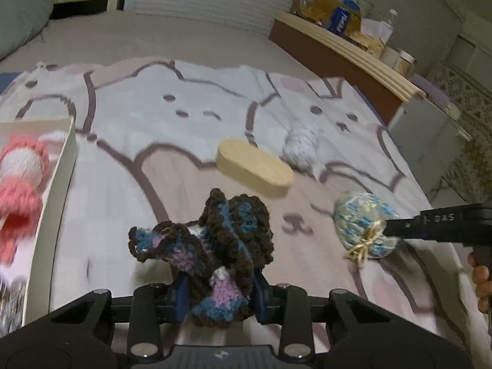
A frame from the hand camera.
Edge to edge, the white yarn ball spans 4.3 cm.
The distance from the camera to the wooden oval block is 26.4 cm.
